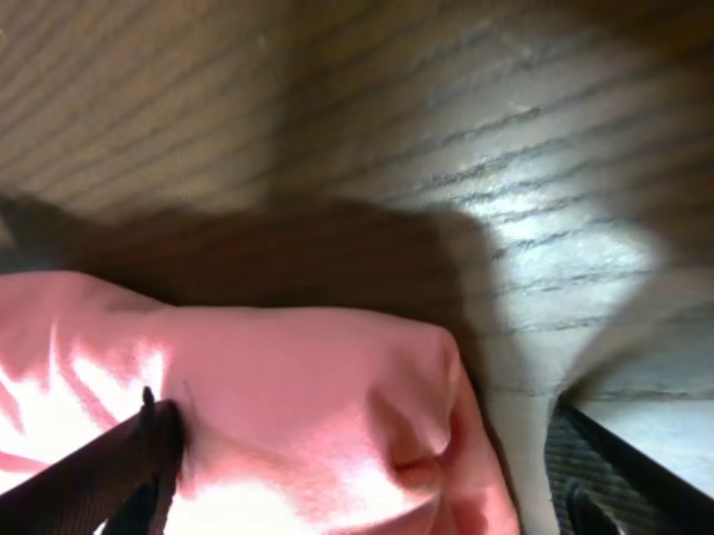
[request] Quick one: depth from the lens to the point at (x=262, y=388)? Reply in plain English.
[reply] The point at (x=262, y=388) is at a depth of 3.5 inches.
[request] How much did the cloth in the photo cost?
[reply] The photo doesn't show what the cloth cost, so I can't tell.
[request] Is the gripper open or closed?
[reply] It's open.
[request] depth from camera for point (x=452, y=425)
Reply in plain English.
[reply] The camera is separated from point (x=452, y=425) by 3.8 inches.
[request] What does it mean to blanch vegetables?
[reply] Boil them briefly, then cool them quickly.
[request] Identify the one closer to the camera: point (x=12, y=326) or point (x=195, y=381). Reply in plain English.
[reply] Between point (x=12, y=326) and point (x=195, y=381), the one that comes first in depth is point (x=195, y=381).
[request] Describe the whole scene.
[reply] A piece of pink fabric lies at the lower left on a dark brown wood-grain surface, with bright light washing out part of it. Light also reflects off the surface on the right, and shadows fall across it. Two dark gripper fingers reach in from the bottom edge.
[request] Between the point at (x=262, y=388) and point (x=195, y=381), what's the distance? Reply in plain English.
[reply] As the crow flies, the point at (x=262, y=388) to point (x=195, y=381) is 0.6 inches.
